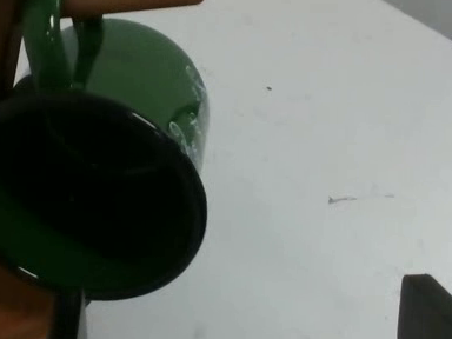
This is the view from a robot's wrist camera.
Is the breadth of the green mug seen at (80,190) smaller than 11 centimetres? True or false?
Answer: true
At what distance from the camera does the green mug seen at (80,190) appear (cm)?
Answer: It's 29.0 centimetres away.
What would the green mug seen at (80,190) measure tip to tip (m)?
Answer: Roughly 0.102 metres.
